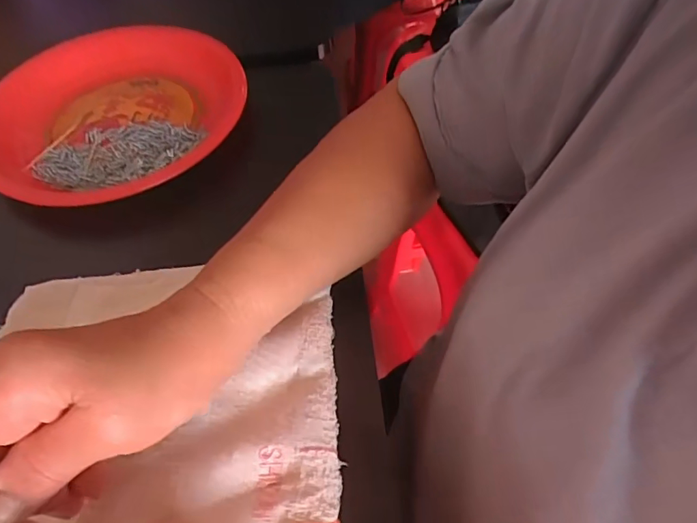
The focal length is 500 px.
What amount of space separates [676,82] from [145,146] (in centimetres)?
36.8

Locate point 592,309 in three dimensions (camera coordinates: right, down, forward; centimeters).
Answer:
(9.7, 1.9, 20.1)

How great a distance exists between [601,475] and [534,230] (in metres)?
0.114

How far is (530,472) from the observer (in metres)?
0.220

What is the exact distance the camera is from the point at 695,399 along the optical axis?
16.7 centimetres

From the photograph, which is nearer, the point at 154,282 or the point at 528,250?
the point at 528,250

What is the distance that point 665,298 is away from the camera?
18.0cm

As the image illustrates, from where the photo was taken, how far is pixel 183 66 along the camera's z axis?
46.5 cm

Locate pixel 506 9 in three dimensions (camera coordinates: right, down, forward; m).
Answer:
(0.089, -0.142, 0.283)

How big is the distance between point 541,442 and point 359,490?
0.665ft

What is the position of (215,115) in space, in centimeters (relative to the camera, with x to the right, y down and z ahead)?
(-11.3, -12.4, 42.1)

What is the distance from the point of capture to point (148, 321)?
211 millimetres

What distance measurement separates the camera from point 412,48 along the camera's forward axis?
3.126ft

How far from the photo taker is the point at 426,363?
481mm

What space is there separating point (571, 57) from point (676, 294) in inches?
4.59

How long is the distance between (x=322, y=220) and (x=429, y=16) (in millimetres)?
872

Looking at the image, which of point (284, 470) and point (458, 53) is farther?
point (458, 53)

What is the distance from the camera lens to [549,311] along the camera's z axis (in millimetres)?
219

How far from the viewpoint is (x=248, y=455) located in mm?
261

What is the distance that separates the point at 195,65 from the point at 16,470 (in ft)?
1.252

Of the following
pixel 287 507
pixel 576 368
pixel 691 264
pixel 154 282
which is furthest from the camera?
pixel 154 282

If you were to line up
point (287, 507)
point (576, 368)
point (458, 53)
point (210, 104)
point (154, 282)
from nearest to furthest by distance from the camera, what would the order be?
point (576, 368)
point (287, 507)
point (458, 53)
point (154, 282)
point (210, 104)

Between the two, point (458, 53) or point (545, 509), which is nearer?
point (545, 509)
